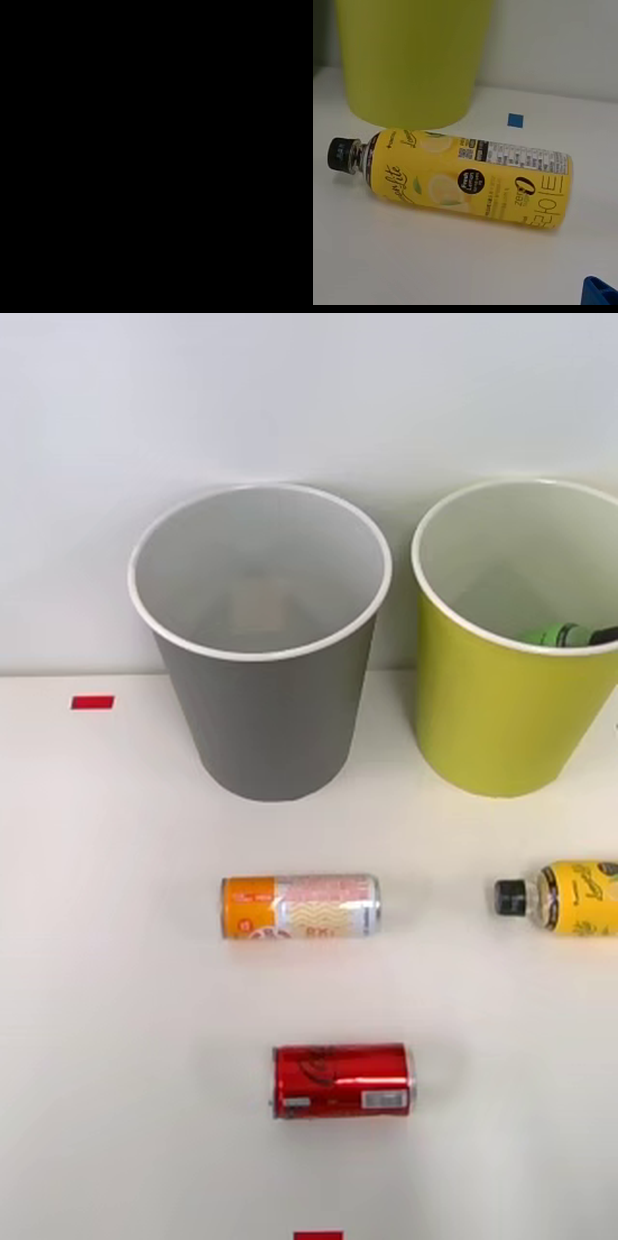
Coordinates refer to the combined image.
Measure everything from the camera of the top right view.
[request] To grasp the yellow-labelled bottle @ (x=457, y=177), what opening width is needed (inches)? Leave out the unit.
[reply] 2.4
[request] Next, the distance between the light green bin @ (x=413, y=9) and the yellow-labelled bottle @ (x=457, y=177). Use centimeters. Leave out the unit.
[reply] 18.3
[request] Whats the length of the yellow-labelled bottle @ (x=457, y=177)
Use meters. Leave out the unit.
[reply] 0.203
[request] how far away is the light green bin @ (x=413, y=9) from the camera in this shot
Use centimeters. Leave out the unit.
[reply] 42.8
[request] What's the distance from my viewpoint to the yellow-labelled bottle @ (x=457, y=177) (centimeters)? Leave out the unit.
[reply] 35.1
